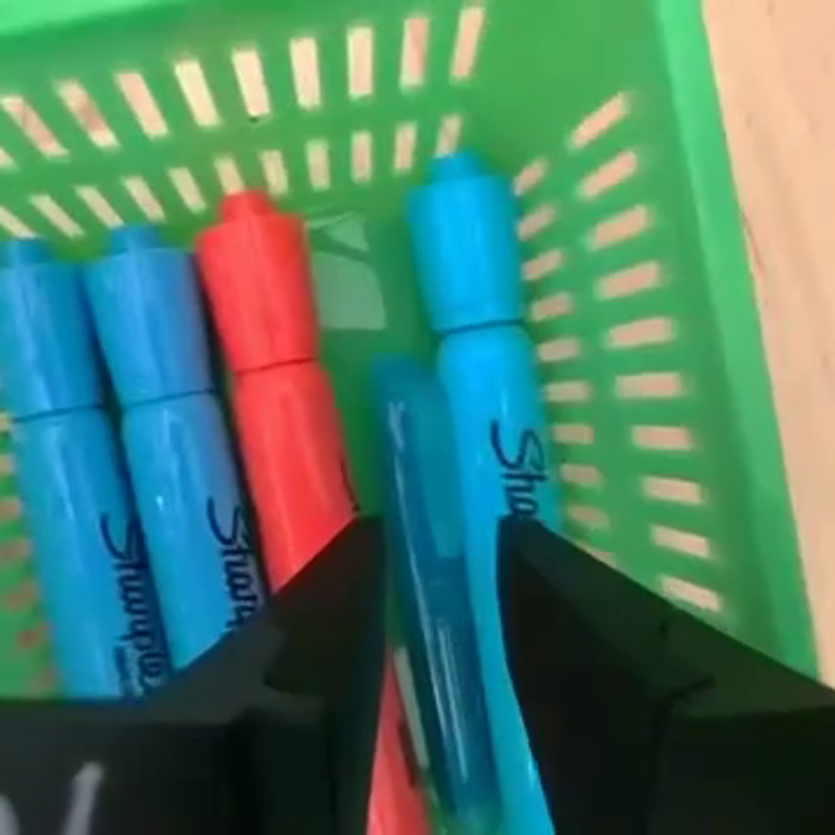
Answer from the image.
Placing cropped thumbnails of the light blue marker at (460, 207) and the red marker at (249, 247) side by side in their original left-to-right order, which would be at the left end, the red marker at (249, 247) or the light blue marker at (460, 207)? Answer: the red marker
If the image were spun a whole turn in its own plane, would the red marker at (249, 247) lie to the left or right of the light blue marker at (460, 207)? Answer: left
